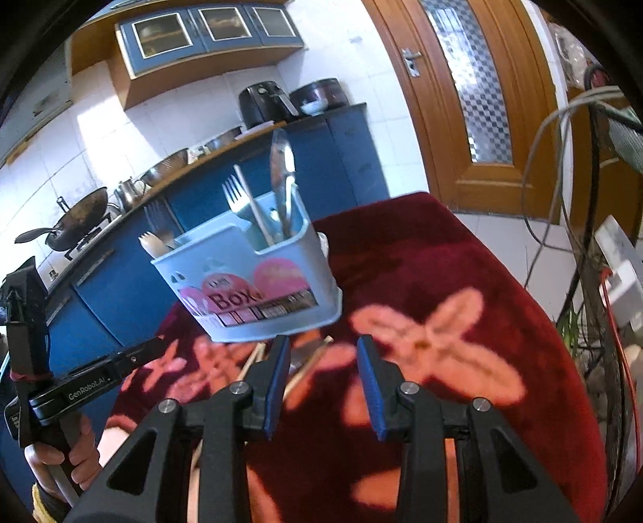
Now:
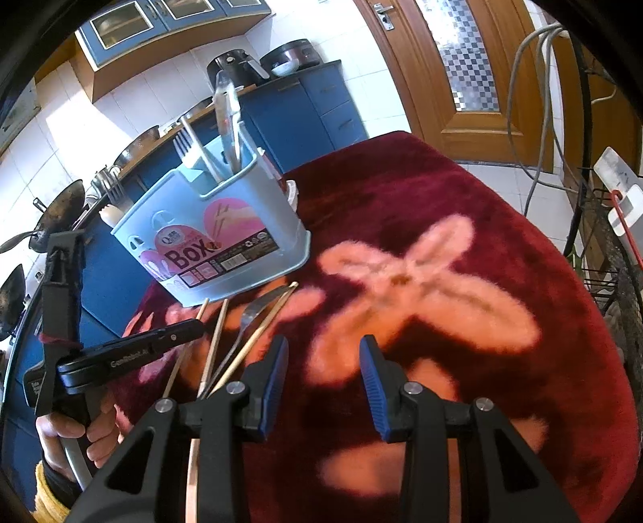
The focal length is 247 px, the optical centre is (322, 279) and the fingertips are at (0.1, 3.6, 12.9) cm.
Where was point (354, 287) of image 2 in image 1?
[382, 347]
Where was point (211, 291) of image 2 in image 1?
[246, 333]
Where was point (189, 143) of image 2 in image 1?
[240, 191]
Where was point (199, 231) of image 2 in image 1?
[248, 282]
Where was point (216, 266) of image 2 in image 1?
[257, 313]
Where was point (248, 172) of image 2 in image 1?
[301, 238]
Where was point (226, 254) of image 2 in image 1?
[269, 304]
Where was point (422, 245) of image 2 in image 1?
[440, 314]
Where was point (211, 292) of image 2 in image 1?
[246, 333]
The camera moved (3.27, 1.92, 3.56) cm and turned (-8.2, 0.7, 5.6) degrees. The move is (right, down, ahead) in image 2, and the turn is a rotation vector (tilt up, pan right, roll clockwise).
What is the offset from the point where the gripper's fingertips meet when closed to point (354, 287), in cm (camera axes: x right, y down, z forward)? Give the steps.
Match in image 1: (382, 347)
Lens distortion: too large to triangulate
Depth ≈ 18.5 cm
Right of the camera = (x - centre x) * depth / focal length = (354 - 322) * 18.5 / 247 = 2.4 cm
Down from the camera = (y - centre y) * depth / focal length = (287 - 279) * 18.5 / 247 = 0.6 cm
Offset = (right, down, depth) - fingertips = (2.4, 0.6, 18.5) - (0.1, 3.6, 12.9) = (2.3, -3.0, 5.6) cm
Between the fingers? no
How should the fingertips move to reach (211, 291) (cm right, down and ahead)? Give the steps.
Match in image 1: (246, 333)
Lens distortion: too large to triangulate
Depth ≈ 25.8 cm
Right of the camera ≈ -12.5 cm
Down from the camera ≈ 1.4 cm
Offset = (right, down, depth) - fingertips = (-12.5, 1.4, 25.8) - (0.1, 3.6, 12.9) = (-12.6, -2.2, 12.9) cm
Between the fingers? no
